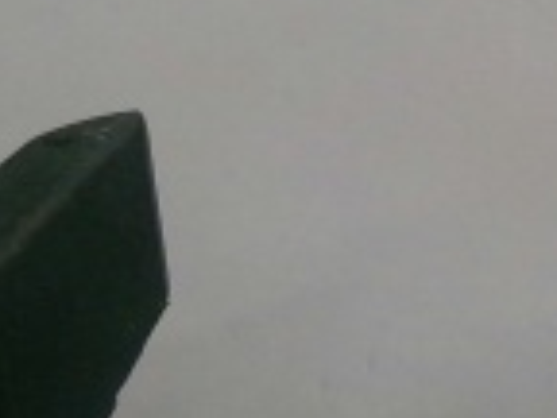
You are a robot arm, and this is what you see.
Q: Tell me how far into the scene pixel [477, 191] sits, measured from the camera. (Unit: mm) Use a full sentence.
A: The distance from the camera to pixel [477, 191] is 192 millimetres.
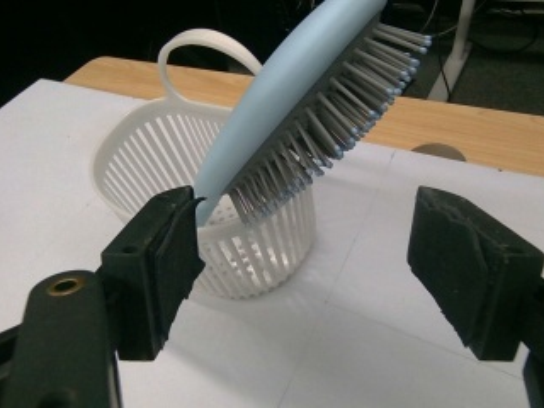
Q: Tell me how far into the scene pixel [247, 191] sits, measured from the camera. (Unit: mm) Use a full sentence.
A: The distance from the camera to pixel [247, 191] is 159 millimetres.
